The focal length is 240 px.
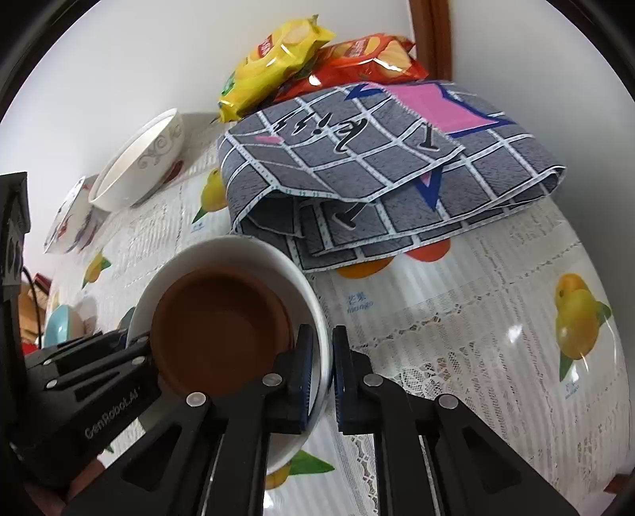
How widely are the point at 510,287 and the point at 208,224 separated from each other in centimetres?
25.4

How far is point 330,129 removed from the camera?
180 millimetres

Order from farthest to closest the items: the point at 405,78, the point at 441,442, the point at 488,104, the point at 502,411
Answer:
the point at 405,78 → the point at 488,104 → the point at 502,411 → the point at 441,442

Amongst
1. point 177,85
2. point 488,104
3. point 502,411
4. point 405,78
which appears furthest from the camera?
point 177,85

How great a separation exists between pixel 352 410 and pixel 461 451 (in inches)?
1.44

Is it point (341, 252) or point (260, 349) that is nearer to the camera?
point (260, 349)

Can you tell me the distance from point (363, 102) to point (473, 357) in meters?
0.215

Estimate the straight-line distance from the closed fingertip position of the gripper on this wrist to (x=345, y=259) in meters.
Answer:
0.049

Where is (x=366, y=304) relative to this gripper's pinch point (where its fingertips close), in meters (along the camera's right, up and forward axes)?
(0.026, 0.016, 0.018)

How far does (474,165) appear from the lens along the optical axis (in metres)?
0.140

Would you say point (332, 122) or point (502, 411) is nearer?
point (502, 411)

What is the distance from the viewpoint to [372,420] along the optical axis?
0.064 metres

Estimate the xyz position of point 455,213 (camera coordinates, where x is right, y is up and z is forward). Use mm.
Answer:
(86, 37, 139)

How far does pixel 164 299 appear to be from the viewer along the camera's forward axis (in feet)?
0.355

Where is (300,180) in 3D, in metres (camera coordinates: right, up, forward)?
(-0.012, 0.049, 0.127)

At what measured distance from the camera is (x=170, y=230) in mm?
227

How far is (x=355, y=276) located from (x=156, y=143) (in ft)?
0.938

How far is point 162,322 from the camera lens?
106 mm

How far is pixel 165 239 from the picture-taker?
0.730 ft

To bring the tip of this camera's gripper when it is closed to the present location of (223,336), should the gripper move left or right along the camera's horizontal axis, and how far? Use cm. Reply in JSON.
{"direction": "left", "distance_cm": 5.3}

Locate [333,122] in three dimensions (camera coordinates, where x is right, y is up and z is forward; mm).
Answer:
(9, 125, 180)

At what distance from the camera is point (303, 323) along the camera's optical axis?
0.377ft

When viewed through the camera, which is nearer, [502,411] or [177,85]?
[502,411]

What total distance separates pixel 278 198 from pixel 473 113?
0.610 feet

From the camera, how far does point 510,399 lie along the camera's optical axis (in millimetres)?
99

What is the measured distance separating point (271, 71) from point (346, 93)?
0.117 metres

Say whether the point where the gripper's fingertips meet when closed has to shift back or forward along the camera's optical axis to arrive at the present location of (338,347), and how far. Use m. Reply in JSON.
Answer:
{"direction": "back", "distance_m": 0.033}
